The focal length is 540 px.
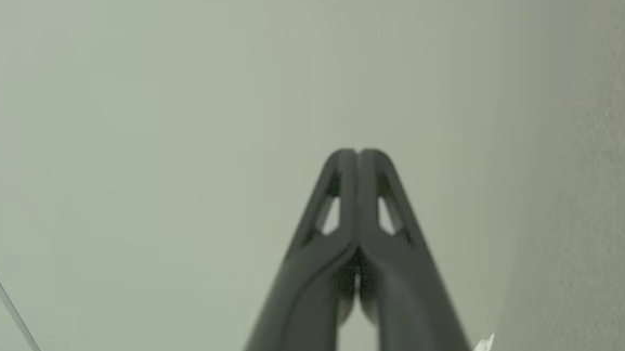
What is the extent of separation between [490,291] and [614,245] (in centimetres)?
78.8

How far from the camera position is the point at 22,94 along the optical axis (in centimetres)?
82.7

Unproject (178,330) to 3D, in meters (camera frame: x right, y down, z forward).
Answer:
(-0.284, 0.330, 1.190)

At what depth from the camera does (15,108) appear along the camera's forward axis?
0.84m

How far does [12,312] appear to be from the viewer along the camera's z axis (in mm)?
1204

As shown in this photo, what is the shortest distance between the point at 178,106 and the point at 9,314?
709 mm

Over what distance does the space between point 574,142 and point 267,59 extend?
0.48 metres

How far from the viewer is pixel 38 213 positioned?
0.99 meters

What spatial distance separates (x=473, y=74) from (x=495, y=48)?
0.155 feet

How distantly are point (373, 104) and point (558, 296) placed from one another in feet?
1.48

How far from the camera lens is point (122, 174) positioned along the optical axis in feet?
3.00

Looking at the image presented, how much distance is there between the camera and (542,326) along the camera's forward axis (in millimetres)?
408

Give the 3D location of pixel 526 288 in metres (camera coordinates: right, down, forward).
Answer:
(0.190, 0.100, 0.461)

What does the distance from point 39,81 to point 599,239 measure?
2.569ft

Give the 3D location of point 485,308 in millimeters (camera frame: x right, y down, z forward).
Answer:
(344, 263, 1046)

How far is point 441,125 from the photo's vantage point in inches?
30.56

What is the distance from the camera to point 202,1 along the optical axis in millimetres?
694

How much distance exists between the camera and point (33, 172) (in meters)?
0.93
